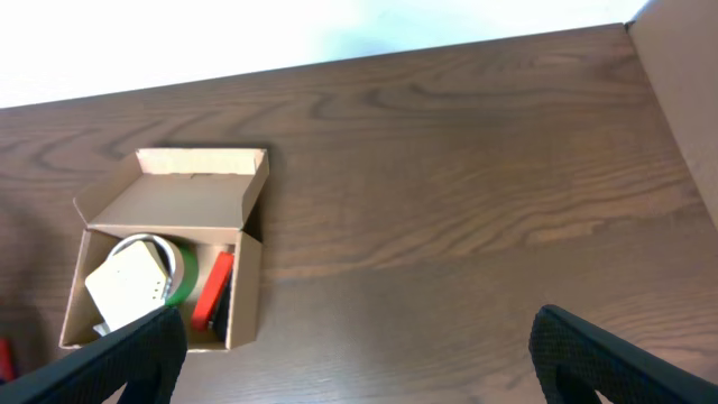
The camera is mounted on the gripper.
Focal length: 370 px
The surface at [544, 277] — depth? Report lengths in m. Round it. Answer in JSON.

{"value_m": 0.51}

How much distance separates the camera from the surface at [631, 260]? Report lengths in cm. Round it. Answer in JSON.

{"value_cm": 52}

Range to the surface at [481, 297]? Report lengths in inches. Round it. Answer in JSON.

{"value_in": 20}

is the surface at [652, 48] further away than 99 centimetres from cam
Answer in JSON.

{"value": false}

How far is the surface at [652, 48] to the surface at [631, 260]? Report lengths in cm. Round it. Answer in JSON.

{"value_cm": 35}

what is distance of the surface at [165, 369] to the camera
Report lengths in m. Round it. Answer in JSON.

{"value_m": 0.09}

